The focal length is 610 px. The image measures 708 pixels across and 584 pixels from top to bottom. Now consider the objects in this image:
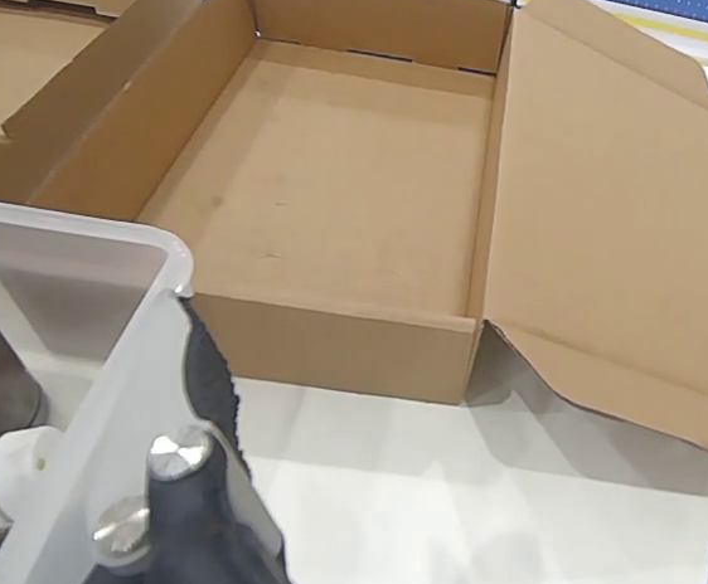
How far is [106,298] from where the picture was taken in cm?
28.6

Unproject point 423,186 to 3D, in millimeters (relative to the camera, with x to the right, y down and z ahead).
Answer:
(47, -71, 409)

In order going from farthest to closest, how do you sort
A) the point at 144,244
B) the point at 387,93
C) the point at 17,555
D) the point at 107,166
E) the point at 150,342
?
1. the point at 387,93
2. the point at 107,166
3. the point at 144,244
4. the point at 17,555
5. the point at 150,342

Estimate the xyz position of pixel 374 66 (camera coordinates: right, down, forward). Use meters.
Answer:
(0.016, -0.187, 0.504)

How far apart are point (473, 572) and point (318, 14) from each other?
429 millimetres

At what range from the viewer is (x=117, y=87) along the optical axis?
0.429 metres

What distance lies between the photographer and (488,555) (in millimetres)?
262

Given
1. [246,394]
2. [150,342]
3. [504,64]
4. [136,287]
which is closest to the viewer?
[150,342]

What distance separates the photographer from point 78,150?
341 mm

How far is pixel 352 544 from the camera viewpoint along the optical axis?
0.270 m

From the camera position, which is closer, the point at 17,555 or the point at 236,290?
the point at 17,555

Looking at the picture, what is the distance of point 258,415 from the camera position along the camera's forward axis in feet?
1.026

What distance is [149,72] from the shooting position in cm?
38.9

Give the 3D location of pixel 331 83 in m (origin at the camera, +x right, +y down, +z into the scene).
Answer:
(-0.017, -0.164, 0.487)

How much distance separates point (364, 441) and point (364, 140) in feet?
0.749

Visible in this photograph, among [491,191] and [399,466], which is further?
[491,191]

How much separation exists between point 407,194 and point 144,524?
1.109ft

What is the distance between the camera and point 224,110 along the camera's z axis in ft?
1.519

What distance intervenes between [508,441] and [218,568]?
24.2cm

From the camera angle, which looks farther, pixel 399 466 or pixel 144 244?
pixel 399 466

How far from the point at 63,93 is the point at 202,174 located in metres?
0.086

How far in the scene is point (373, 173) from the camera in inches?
16.50

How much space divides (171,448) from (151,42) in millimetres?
430
